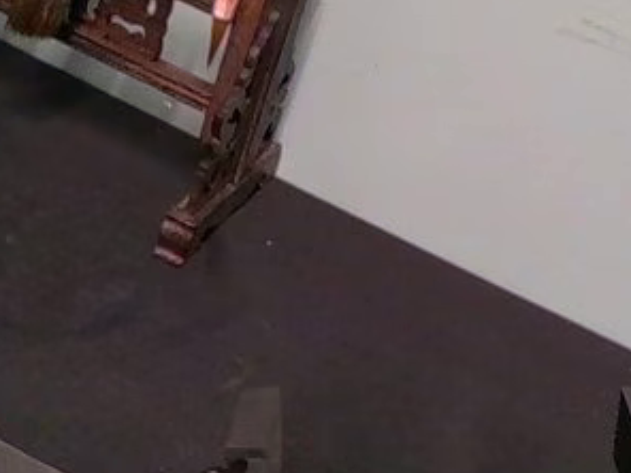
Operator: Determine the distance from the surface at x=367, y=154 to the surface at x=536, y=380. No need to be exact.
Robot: 14 cm.
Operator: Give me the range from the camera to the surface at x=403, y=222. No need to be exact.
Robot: 44 cm.
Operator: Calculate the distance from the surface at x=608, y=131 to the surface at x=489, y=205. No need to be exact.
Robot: 7 cm.
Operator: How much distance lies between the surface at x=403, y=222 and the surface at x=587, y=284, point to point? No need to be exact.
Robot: 10 cm.
